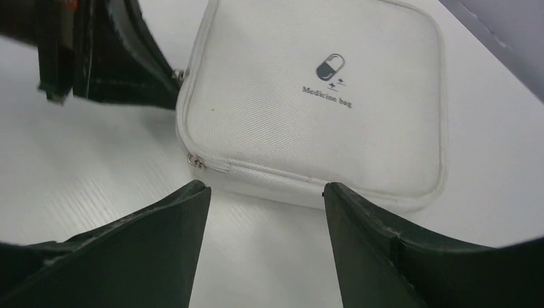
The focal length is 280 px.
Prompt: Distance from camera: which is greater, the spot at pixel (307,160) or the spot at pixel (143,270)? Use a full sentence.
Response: Given the spot at pixel (307,160) and the spot at pixel (143,270), the farther one from the lens is the spot at pixel (307,160).

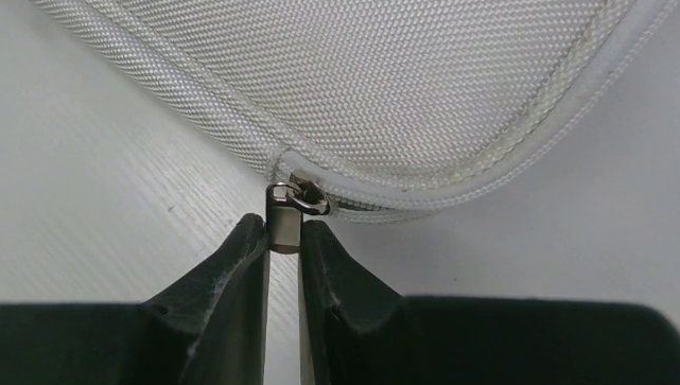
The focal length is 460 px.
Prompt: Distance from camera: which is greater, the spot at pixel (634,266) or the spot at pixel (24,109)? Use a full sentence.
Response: Given the spot at pixel (634,266) and the spot at pixel (24,109), the farther one from the lens is the spot at pixel (24,109).

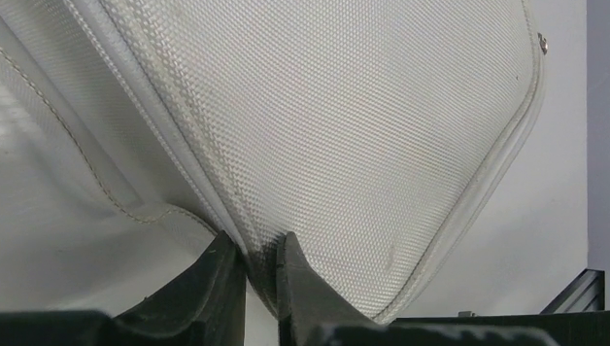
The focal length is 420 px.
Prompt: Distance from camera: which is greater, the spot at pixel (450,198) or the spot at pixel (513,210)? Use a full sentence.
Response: Given the spot at pixel (450,198) and the spot at pixel (513,210), the farther one from the lens is the spot at pixel (513,210).

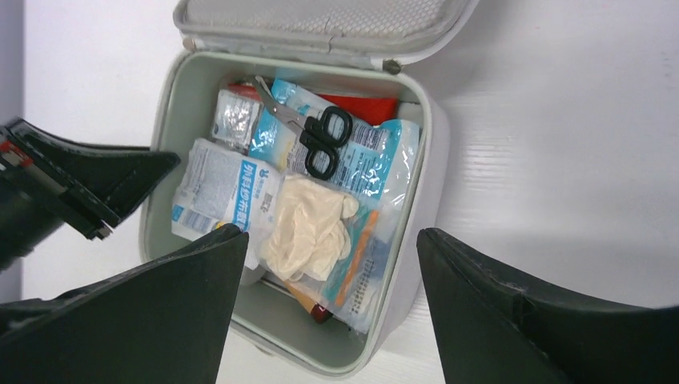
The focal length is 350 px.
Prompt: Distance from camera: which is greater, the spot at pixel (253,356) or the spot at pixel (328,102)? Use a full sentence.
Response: Given the spot at pixel (253,356) and the spot at pixel (328,102), the farther one from the lens is the spot at pixel (253,356).

